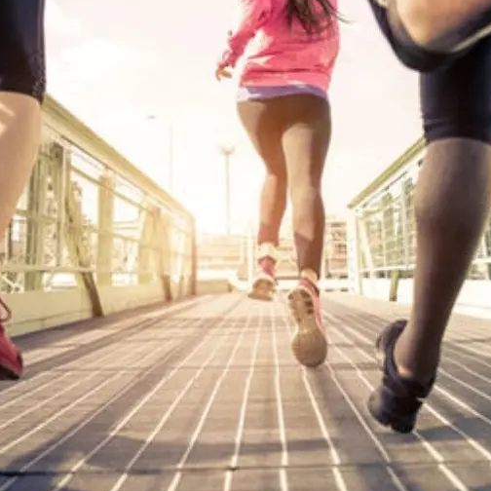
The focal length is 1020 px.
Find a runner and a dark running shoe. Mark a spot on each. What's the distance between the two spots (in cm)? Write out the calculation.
Runner: at (289, 118), depth ≈ 361.8 cm
Dark running shoe: at (395, 387), depth ≈ 196.7 cm
Difference in the image plane ≈ 59.9 cm
Depth difference = 361.8 - 196.7 = 165.1 cm
Total distance = √(difference in the image plane² + depth difference²) = √(59.9² + 165.1²) = 175.6 cm
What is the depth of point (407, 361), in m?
1.940
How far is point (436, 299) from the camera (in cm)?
189.7
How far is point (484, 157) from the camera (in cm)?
193.7
